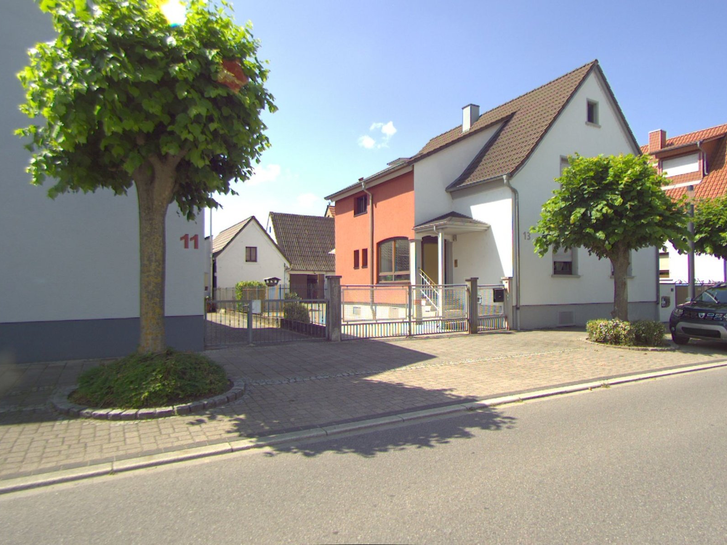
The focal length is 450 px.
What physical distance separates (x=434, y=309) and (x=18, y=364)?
9638 mm

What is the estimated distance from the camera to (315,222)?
4122 centimetres

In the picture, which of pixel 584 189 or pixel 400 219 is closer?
pixel 584 189

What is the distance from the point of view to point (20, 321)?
8083 mm

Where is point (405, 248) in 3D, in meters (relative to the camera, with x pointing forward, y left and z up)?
(19.18, -1.81, 1.00)

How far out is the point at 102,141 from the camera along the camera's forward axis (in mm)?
5030

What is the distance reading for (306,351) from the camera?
9.79m

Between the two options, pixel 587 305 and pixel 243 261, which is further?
pixel 243 261

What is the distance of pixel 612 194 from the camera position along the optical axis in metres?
11.0

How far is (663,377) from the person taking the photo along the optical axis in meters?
7.84

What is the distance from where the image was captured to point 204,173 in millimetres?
5819

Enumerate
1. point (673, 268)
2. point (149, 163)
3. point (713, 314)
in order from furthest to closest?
point (673, 268)
point (713, 314)
point (149, 163)

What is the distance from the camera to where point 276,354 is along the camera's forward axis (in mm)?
9339

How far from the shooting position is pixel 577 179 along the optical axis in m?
11.4

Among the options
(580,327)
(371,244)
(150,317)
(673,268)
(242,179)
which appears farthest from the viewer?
(673,268)

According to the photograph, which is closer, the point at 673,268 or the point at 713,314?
the point at 713,314

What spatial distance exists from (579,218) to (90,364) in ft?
37.9

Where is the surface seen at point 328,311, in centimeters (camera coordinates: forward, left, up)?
(1133, 88, -96)

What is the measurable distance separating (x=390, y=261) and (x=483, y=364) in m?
9.11

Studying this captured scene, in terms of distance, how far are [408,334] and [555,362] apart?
4445 millimetres

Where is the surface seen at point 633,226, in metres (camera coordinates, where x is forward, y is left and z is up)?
(11.00, -6.69, 1.08)

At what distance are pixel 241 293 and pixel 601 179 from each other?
14.5 m

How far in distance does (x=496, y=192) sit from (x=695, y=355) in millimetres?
7258
